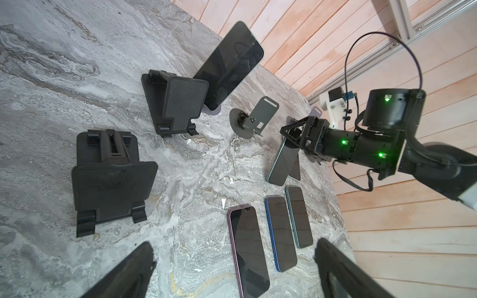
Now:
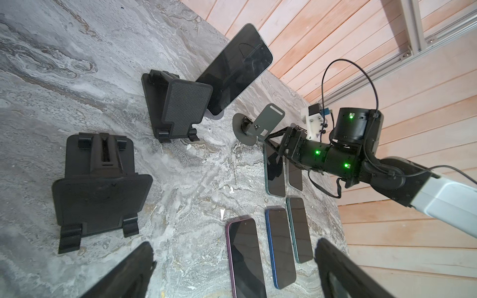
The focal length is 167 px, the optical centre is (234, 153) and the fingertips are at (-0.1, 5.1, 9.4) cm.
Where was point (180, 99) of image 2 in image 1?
[179, 95]
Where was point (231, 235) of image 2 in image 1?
[233, 222]
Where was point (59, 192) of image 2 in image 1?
[77, 178]
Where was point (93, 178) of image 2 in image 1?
[106, 164]
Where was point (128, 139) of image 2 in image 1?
[132, 135]
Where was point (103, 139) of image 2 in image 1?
[110, 135]
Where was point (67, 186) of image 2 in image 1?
[83, 171]
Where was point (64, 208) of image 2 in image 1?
[81, 193]
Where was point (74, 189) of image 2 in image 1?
[89, 174]
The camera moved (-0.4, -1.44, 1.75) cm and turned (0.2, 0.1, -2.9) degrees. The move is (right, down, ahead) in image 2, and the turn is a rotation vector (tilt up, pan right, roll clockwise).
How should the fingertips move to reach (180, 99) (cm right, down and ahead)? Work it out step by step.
In image 1: (179, 95)
Lens distortion: small
With the camera's turn undone = (179, 95) rotated by (-0.2, -0.1, 2.9) degrees = (182, 93)
Parallax in y = 93 - 99 = -6 px, too small to triangulate
Depth ≈ 23.8 cm
Right of the camera ≈ -7.6 cm
Down from the camera ≈ -7.3 cm
Offset = (right, down, depth) - fingertips = (-7.6, -7.3, 23.8) - (-0.1, 5.1, 9.4) = (-7.5, -12.4, 14.4) cm
Would closing now pinch that exact spot? no
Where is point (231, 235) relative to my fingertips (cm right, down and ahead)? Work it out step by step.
In image 1: (233, 222)
Lens distortion: small
With the camera's turn undone = (233, 222) rotated by (-0.2, -0.1, 2.9) degrees = (229, 223)
Parallax in y = 223 - 235 = -12 px
Pixels from centre = 223 - 153 = 70 px
Depth = (focal length × move down - pixels from centre × move ahead) / parallax = (167 × (-1.44) - 70 × 1.75) / (-12) = (-240.48 - 122.5) / (-12) = -362.98 / (-12) = 30.2 cm
Right of the camera ≈ -0.5 cm
Down from the camera ≈ 13.9 cm
Offset = (right, down, depth) - fingertips = (-0.5, 13.9, 30.2) - (-0.1, 5.1, 9.4) = (-0.4, 8.8, 20.8) cm
Would closing now pinch that exact spot? no
